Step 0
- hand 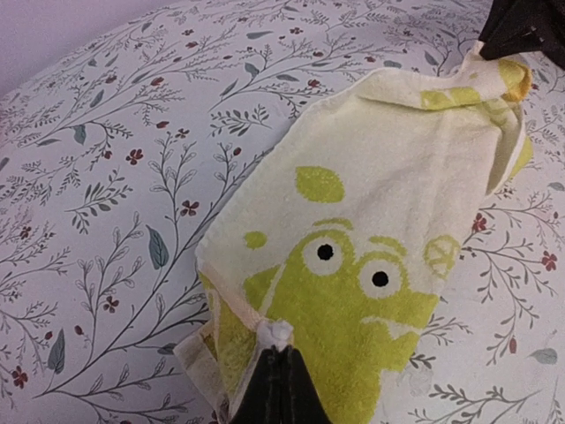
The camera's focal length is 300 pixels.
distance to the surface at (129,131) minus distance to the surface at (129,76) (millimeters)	-47
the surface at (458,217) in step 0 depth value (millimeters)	171
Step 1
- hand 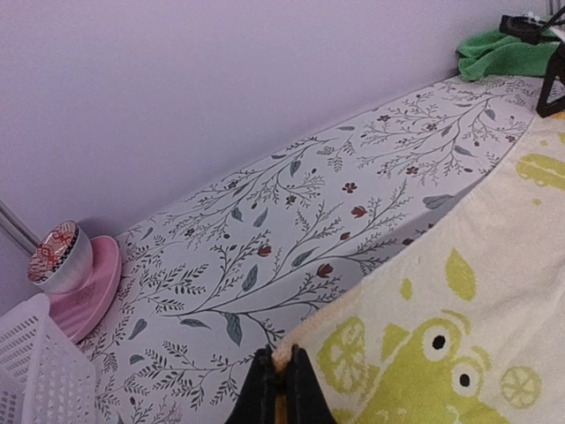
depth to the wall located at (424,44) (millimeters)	406
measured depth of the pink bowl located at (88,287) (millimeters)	387
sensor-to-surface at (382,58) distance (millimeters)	412
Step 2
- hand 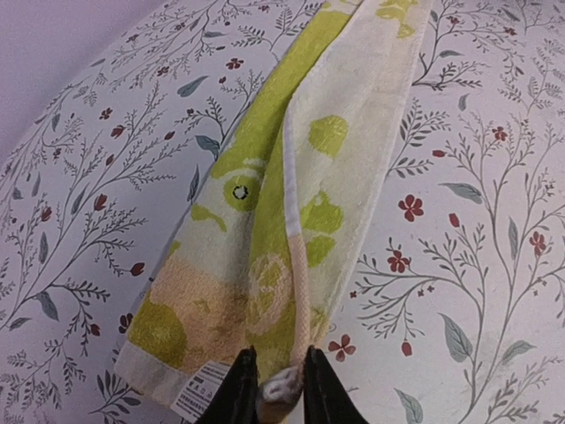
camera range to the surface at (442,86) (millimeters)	211
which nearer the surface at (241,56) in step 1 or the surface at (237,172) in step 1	surface at (241,56) in step 1
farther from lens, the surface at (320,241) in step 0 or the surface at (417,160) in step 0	surface at (417,160) in step 0
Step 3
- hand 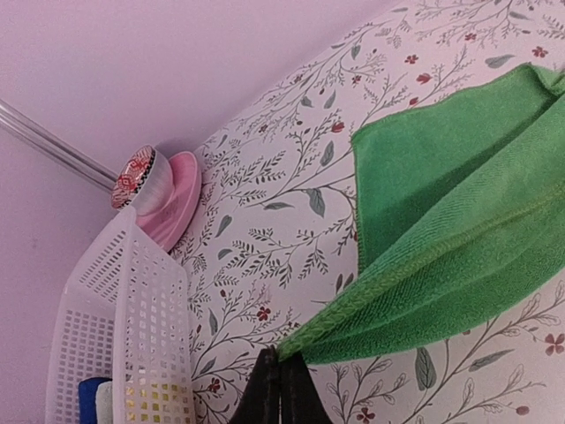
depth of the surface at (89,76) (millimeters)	393
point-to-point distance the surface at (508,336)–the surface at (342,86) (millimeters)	307
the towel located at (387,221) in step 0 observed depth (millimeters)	177
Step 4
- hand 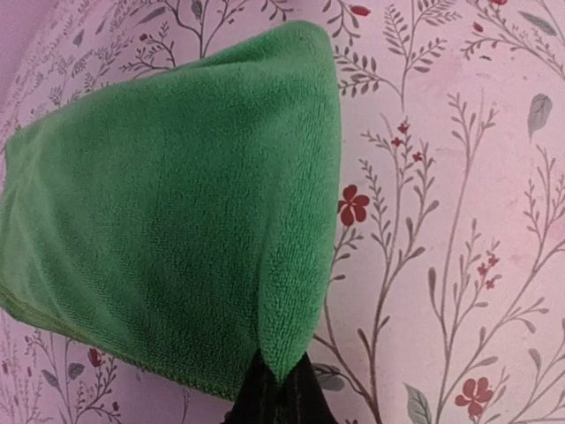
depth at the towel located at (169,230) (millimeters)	120
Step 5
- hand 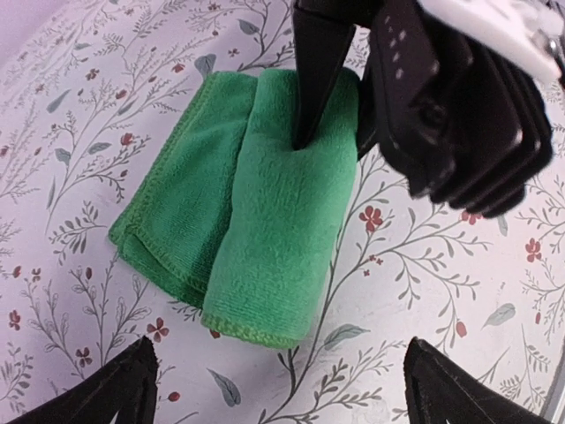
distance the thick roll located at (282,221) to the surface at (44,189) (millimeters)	212
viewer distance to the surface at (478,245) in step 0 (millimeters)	178
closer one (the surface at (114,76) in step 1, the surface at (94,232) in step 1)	surface at (114,76) in step 1
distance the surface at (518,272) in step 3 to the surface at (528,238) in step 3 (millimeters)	21
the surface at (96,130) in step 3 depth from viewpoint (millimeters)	474
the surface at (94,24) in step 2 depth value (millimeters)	318
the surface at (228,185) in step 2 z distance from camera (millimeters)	189
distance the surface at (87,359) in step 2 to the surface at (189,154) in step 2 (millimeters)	172
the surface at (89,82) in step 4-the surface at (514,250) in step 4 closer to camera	surface at (514,250) in step 4
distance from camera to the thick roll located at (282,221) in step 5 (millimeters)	125
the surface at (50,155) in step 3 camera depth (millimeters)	464
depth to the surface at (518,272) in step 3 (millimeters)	140
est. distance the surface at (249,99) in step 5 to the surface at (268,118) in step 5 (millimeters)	50
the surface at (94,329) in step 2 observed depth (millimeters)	174
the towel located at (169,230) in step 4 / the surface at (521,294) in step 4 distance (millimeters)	141
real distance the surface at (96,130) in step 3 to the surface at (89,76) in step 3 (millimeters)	112
